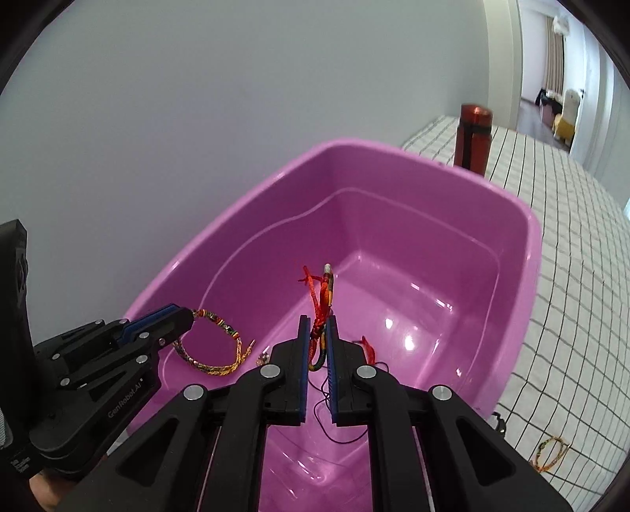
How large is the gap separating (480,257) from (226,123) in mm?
330

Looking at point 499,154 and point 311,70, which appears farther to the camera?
point 499,154

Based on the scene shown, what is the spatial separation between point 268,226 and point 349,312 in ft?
0.534

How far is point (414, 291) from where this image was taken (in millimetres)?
324

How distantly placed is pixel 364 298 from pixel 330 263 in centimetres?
7.1

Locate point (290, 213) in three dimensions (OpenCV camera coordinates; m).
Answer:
(-0.029, -0.062, 0.266)

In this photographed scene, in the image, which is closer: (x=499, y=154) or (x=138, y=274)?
(x=138, y=274)

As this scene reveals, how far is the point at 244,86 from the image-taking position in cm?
22.7

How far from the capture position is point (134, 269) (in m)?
0.242

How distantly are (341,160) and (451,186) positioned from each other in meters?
0.130

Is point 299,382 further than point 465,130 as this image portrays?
No

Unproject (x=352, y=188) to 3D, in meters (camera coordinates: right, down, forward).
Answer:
(0.046, -0.100, 0.290)

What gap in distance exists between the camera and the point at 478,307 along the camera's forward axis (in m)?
0.208

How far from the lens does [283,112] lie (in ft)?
0.944

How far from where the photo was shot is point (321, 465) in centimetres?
21.9

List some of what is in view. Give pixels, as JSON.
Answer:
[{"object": "checked cloth", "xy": [570, 276]}]

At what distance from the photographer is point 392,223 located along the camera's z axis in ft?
0.951

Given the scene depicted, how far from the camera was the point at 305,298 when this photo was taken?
351mm
